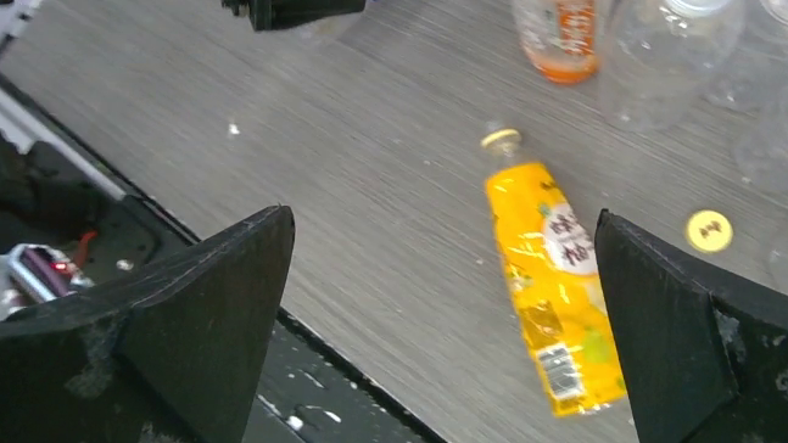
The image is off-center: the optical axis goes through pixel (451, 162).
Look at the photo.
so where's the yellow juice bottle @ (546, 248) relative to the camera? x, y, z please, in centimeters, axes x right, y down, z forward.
6.5, 5.9, 36.3
